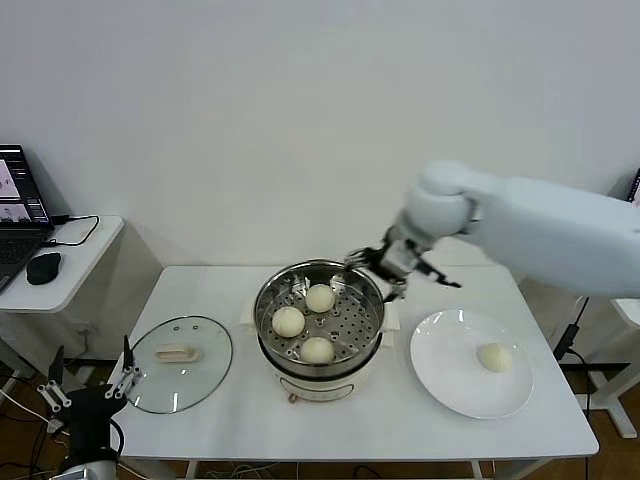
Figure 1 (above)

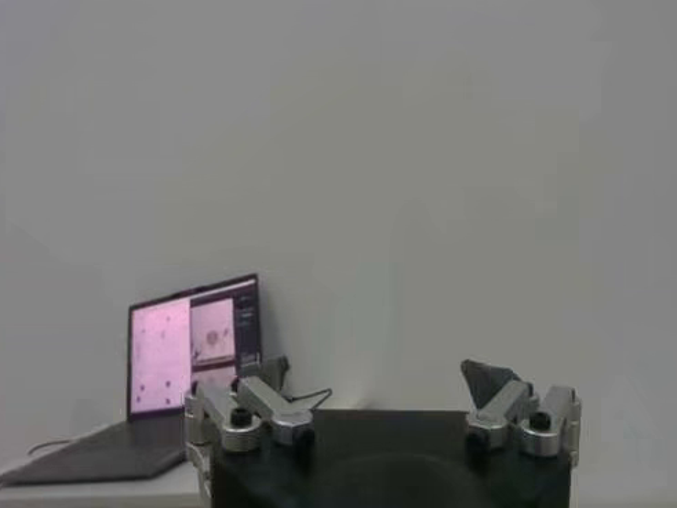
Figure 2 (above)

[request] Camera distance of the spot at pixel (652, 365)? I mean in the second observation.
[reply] ~24.1 inches.
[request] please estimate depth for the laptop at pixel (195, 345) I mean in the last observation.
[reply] ~36.8 inches.
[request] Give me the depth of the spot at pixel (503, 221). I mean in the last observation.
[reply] ~27.9 inches.
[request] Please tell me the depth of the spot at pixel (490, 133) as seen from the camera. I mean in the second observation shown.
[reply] ~28.4 inches.
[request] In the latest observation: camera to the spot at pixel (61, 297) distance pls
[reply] ~46.8 inches.
